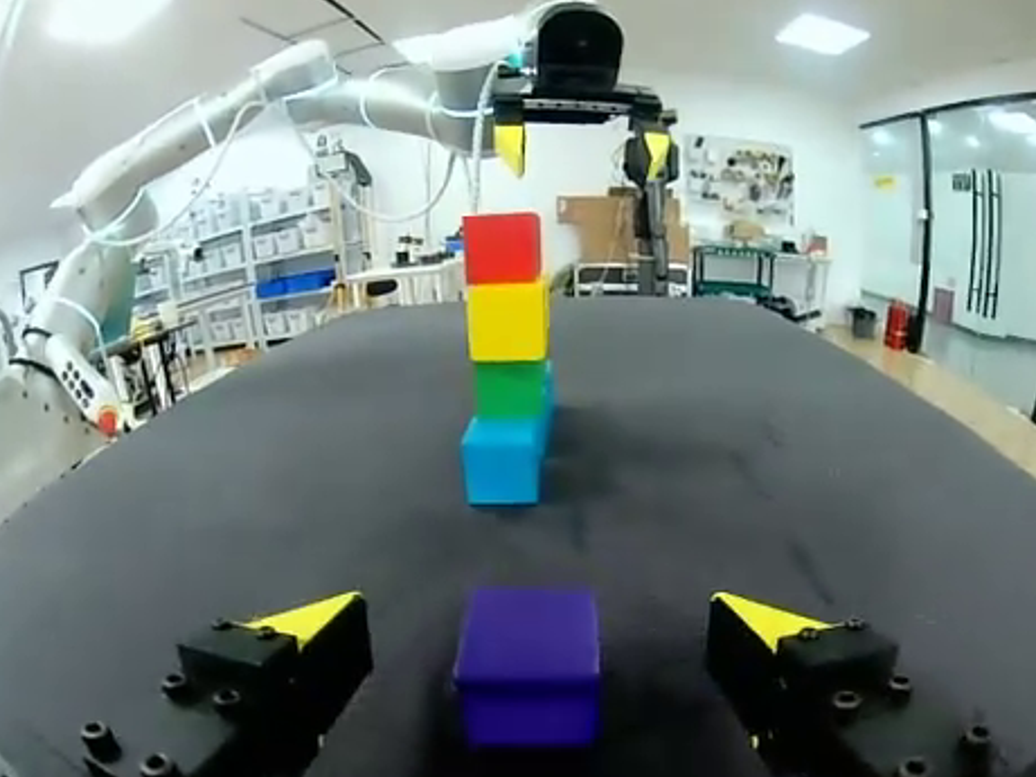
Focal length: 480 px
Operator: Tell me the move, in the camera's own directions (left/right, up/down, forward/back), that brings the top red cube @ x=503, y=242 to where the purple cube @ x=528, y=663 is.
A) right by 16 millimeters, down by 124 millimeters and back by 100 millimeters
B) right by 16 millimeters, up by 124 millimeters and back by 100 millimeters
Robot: A)
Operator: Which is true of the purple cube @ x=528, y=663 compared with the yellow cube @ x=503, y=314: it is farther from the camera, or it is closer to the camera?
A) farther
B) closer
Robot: B)
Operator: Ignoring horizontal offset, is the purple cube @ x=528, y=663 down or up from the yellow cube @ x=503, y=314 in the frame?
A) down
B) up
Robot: A)
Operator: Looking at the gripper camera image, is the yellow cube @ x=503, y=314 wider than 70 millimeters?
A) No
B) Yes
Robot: A)
